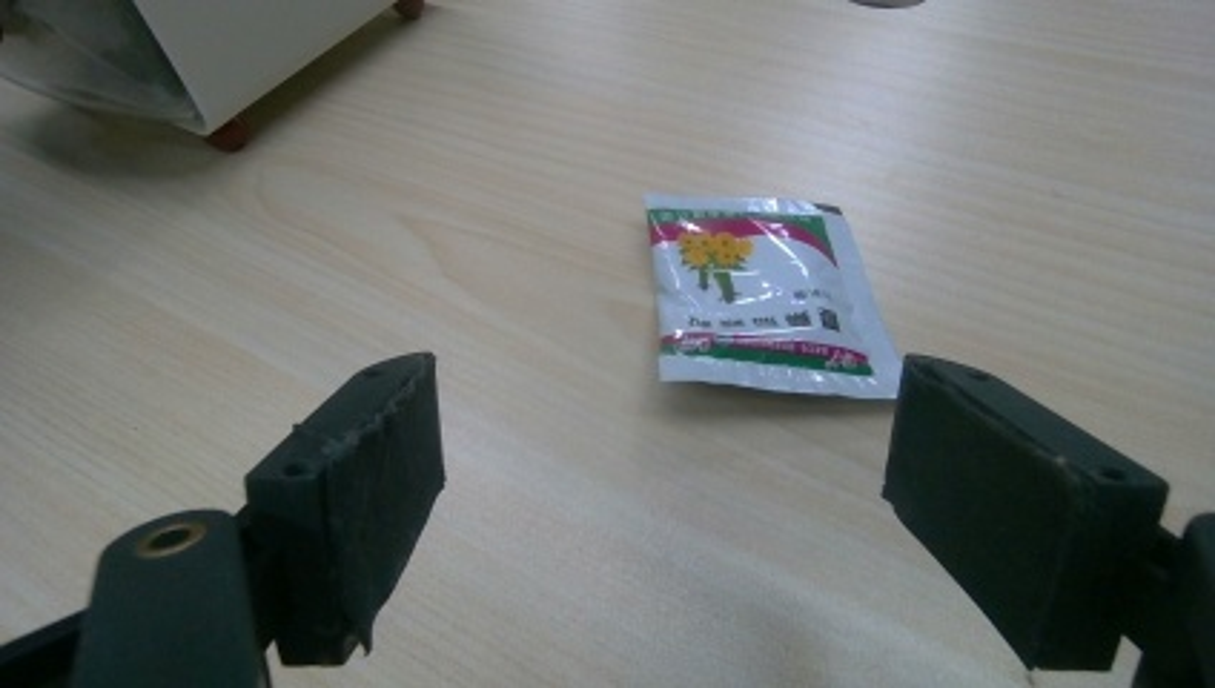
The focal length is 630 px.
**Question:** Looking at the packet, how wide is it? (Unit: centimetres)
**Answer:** About 6.6 cm

